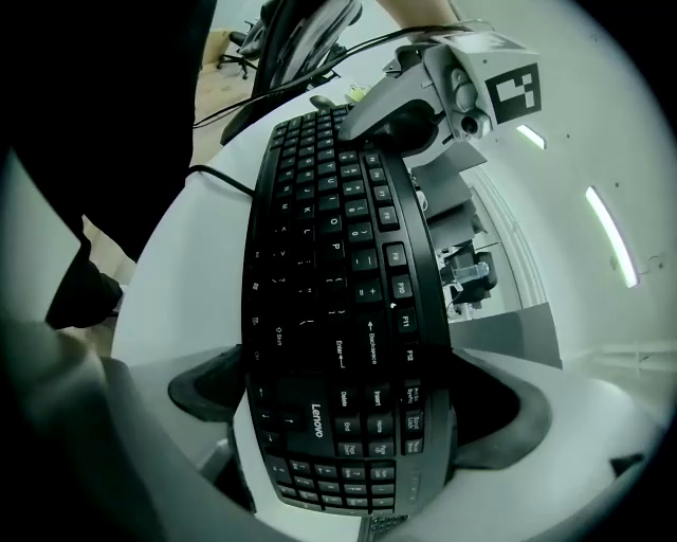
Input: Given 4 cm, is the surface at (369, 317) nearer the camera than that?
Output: no
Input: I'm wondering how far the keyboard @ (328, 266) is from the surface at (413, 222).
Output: 6.8 cm
